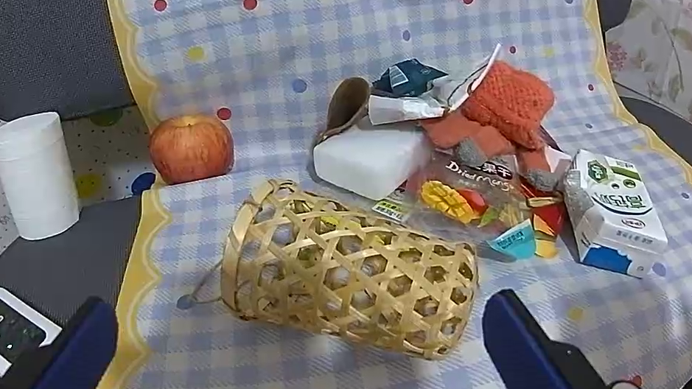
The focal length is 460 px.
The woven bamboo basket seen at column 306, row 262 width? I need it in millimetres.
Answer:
approximately 71 mm
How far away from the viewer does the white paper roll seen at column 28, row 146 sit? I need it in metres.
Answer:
approximately 0.346 m
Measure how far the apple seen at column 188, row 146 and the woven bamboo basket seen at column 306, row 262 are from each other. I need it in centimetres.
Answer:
approximately 21.7 cm
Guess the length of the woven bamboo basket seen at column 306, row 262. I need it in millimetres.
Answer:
approximately 137 mm
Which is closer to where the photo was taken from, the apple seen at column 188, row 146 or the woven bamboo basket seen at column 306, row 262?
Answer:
the woven bamboo basket
